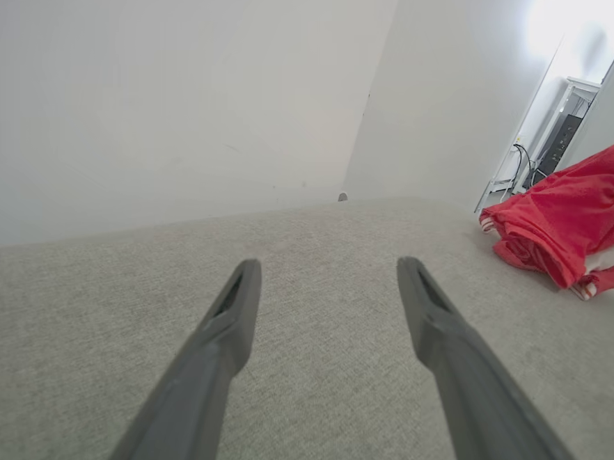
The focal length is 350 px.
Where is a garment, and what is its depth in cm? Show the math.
Pixel: (573, 217)
Opposite edges: (552, 173), (611, 288)
Size in pixels = √((611 − 552)² + (288 − 173)²) = 129 px
Physical size ≈ 13.9 cm
Distance = focal length × physical size ÷ size in pixels = 350 × 13.9 ÷ 129 = 37.7 cm
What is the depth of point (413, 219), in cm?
40.3
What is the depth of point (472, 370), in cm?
6.8
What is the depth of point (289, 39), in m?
0.457
